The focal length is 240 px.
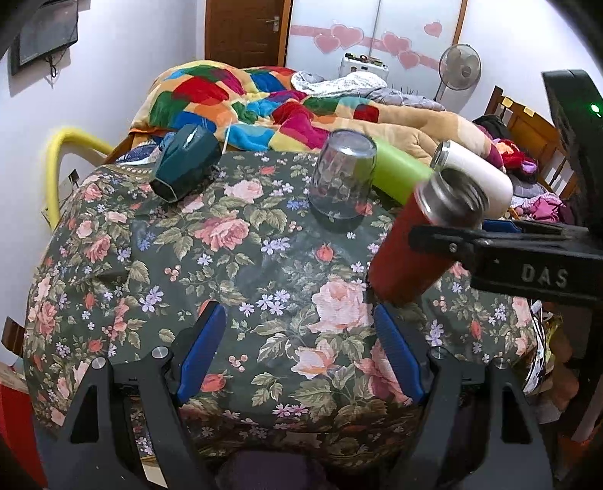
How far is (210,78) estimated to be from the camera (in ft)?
1.94

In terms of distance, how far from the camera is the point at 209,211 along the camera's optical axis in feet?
0.86

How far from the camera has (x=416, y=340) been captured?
0.245 ft

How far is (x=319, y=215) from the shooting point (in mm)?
268

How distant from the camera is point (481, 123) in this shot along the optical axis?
101.1 centimetres

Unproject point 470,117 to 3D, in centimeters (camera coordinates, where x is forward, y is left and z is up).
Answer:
(136.8, -140.7, 105.3)

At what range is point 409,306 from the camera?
210 millimetres

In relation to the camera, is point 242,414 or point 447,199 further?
point 242,414

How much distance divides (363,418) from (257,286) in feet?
0.51

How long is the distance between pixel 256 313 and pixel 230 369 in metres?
0.05

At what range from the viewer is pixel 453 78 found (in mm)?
1155

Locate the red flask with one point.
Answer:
[409, 253]

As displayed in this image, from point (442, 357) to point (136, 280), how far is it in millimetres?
254

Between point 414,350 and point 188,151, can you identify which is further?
point 188,151

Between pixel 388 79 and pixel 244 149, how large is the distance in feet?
6.32

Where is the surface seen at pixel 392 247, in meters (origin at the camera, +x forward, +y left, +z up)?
(0.169, -0.069, -0.002)

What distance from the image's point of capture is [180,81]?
0.55 m

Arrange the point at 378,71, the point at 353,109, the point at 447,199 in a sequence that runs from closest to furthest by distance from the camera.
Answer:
the point at 447,199 → the point at 353,109 → the point at 378,71
